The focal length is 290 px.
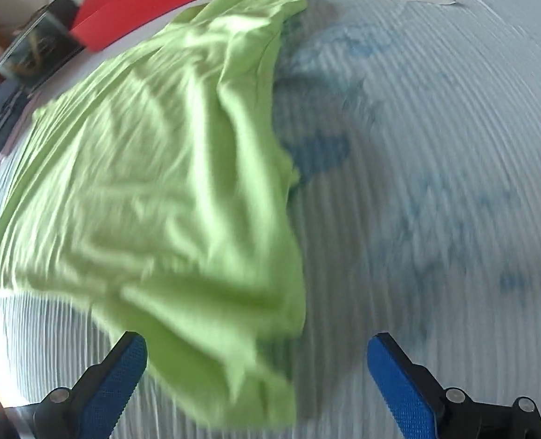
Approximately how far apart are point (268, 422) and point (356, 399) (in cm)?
5.0

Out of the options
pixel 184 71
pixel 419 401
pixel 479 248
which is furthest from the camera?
pixel 184 71

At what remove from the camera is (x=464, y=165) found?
0.153 metres

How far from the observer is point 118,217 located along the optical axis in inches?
8.79

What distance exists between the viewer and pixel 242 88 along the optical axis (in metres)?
0.211

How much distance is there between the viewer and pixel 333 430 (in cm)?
12.0

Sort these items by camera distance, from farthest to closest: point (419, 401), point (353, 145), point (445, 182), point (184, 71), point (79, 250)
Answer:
1. point (184, 71)
2. point (79, 250)
3. point (353, 145)
4. point (445, 182)
5. point (419, 401)

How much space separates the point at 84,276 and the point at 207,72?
221 millimetres

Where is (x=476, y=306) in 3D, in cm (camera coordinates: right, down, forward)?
(11.3, 4.3, 12.2)

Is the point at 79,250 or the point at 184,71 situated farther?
the point at 184,71

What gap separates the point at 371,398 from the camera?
0.400 feet

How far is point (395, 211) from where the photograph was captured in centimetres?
15.7

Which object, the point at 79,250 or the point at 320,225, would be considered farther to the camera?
the point at 79,250

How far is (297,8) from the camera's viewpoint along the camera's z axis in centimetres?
26.8

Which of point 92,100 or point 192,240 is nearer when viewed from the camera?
point 192,240

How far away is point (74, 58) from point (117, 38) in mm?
221

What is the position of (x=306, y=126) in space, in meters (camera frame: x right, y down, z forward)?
(0.026, -0.068, 0.200)

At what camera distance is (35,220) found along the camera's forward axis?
28.6 cm

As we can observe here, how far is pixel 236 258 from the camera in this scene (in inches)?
6.37

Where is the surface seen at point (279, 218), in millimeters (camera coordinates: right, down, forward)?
(5, -1, 162)

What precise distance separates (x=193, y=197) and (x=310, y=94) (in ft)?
0.393

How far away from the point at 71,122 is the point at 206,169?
319 millimetres

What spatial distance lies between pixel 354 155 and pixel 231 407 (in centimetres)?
16.9
